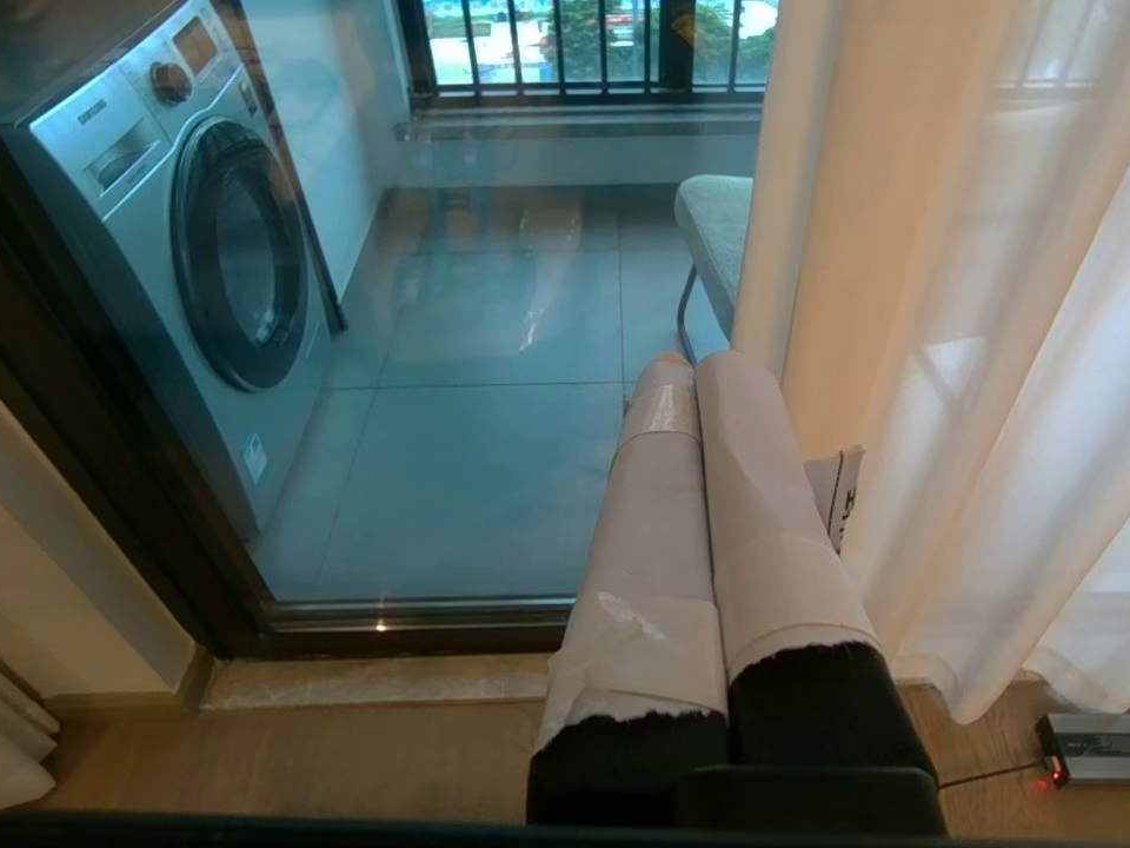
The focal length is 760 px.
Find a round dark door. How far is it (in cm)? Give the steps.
Position in the image: (188, 254)
Edges: (176, 263), (302, 247)
Apparent size = sqrt((302 - 176)^2 + (263 - 247)^2) = 127 px
Real size ≈ 13.9 cm
Distance = focal length * real size / apparent size = 760 * 13.9 / 127 = 83.2 cm
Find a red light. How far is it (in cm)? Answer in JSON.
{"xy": [1057, 777], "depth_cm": 118.2}
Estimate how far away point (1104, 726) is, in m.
1.207
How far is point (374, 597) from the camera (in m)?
1.283
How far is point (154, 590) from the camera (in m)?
1.141
